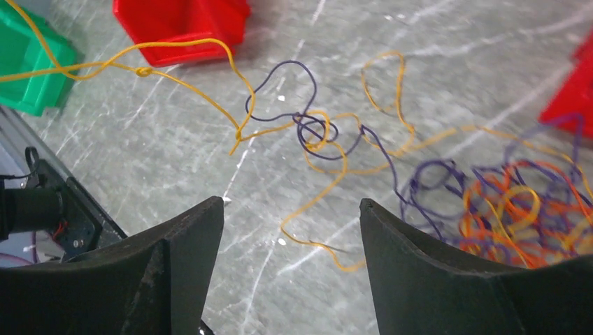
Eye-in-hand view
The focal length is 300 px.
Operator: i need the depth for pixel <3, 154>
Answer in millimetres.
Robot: Approximately 555 mm
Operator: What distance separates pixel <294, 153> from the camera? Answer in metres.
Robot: Approximately 0.297 m
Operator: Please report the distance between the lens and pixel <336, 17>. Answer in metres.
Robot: Approximately 0.285 m
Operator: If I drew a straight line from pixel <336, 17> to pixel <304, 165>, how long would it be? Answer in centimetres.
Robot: Approximately 14.3 cm
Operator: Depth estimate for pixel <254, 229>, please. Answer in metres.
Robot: Approximately 0.311 m
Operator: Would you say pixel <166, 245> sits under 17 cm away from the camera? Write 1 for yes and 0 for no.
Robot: 1
